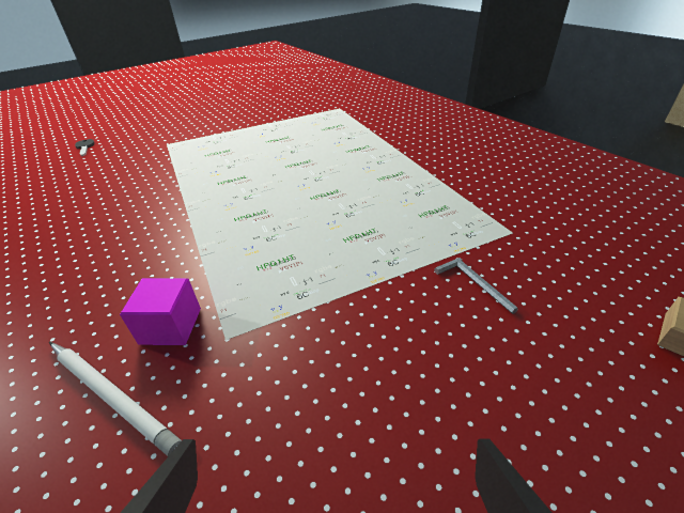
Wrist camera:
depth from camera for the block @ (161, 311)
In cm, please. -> Maybe 20.0 cm.
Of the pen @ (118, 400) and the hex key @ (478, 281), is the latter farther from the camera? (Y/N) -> Y
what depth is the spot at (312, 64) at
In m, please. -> It's roughly 0.654 m from the lens.
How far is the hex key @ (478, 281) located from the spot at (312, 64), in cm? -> Approximately 55.1 cm.
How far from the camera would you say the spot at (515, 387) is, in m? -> Somewhere near 0.189 m.
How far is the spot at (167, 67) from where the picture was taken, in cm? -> Approximately 67.6 cm.
